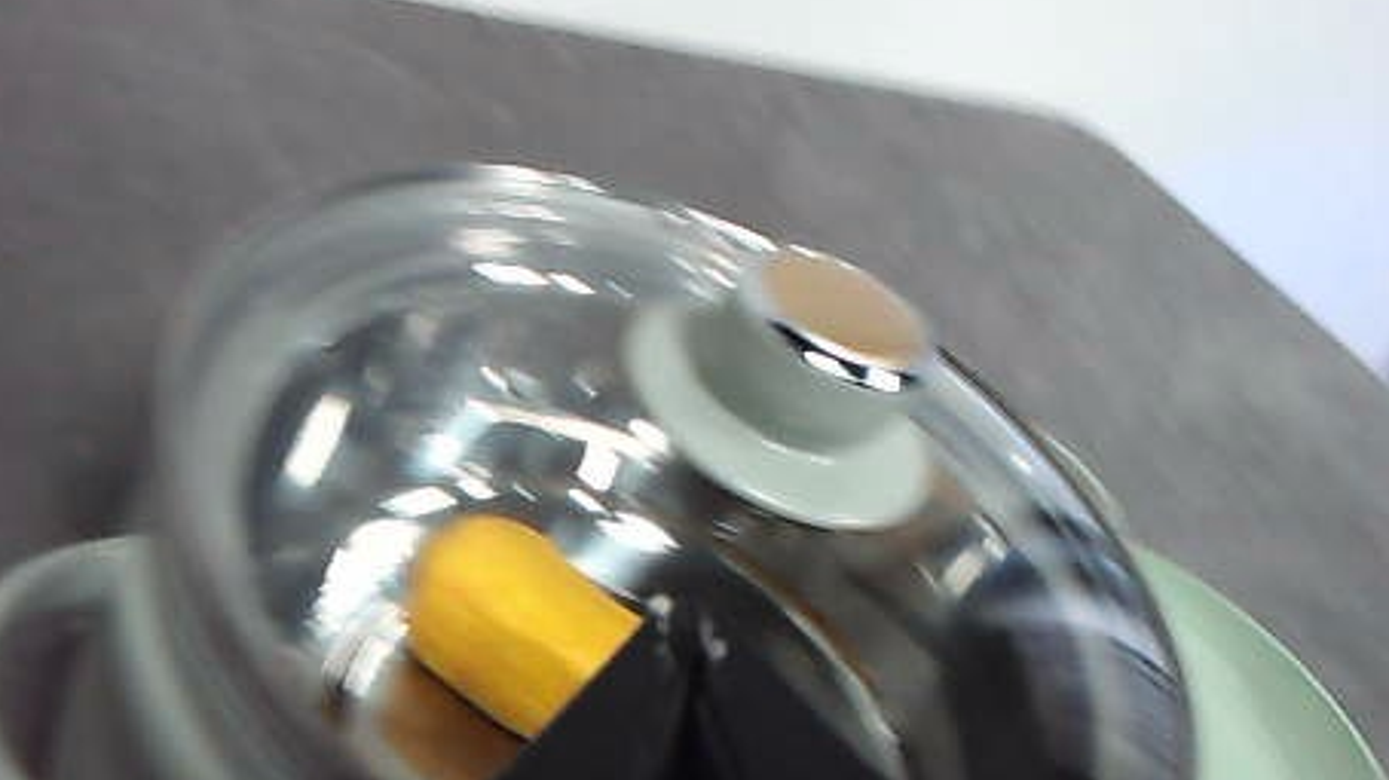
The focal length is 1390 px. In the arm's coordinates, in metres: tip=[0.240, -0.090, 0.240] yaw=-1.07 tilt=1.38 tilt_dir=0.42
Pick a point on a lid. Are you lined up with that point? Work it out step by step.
Lid: at (607, 463)
Going straight down, the gripper lands: below the picture
Error right in the picture ~ 0.030 m
Error up in the picture ~ 0.216 m
Picture right, in the arm's axes = (cos(yaw), sin(yaw)) = (cos(-1.07), sin(-1.07)) = (0.480, -0.877)
Picture up, in the arm's axes = (-sin(yaw), cos(yaw)) = (0.877, 0.480)
Move = error right * picture right + error up * picture up = 0.030 * (0.480, -0.877) + 0.216 * (0.877, 0.480) = (0.204, 0.077) m
New position = tip + move = (0.240, -0.090) + (0.204, 0.077) = (0.444, -0.013) m
Distance to move = sqrt(0.204**2 + 0.077**2) = 0.218 m
Lined up (within 0.02 m)? 0.218 >= 0.02, so no
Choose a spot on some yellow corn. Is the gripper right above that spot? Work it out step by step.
Yellow corn: at (515, 619)
Going straight down, the gripper lands: below the picture
Error right in the picture ~ 0.013 m
Error up in the picture ~ 0.158 m
Picture right, in the arm's axes = (cos(yaw), sin(yaw)) = (cos(-1.07), sin(-1.07)) = (0.480, -0.877)
Picture up, in the arm's axes = (-sin(yaw), cos(yaw)) = (0.877, 0.480)
Move = error right * picture right + error up * picture up = 0.013 * (0.480, -0.877) + 0.158 * (0.877, 0.480) = (0.145, 0.064) m
New position = tip + move = (0.240, -0.090) + (0.145, 0.064) = (0.385, -0.026) m
Distance to move = sqrt(0.145**2 + 0.064**2) = 0.158 m
Lined up (within 0.02 m)? 0.158 >= 0.02, so no
